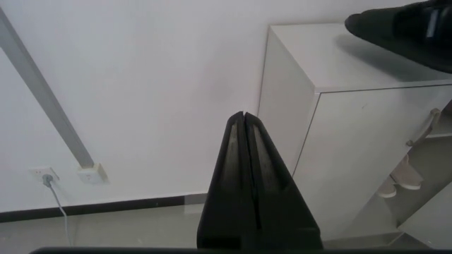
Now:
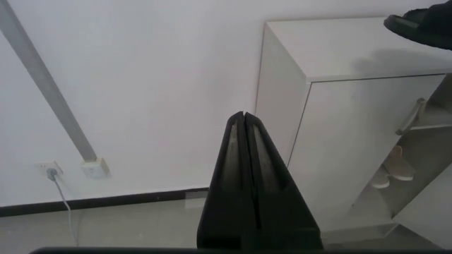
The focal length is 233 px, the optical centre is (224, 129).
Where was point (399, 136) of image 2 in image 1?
[409, 147]
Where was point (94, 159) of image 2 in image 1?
[92, 166]
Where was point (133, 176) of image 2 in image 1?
[131, 182]
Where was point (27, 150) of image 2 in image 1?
[22, 156]
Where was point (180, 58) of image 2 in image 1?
[180, 62]
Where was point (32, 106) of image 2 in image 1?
[26, 111]
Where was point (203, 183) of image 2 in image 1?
[203, 189]
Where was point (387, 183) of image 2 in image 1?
[394, 193]
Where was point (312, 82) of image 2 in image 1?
[321, 93]
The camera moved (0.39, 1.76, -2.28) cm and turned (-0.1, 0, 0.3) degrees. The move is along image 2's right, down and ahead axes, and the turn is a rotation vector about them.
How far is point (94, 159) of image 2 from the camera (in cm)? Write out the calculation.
Match in image 1: (92, 166)
Lens distortion: small
With the camera's turn undone = (92, 166) rotated by (0.1, 0, -0.3) degrees = (92, 166)
Shift in y = 166 - 159 = 7 px, too small to triangulate
Depth by eye ≈ 75.8 cm
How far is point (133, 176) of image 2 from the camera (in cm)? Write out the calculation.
Match in image 1: (131, 182)
Lens distortion: small
With the camera's turn undone = (131, 182) rotated by (0.1, 0, -0.3) degrees = (131, 182)
Shift in y = 182 - 176 = 6 px, too small to triangulate
Depth by eye ≈ 85.2 cm
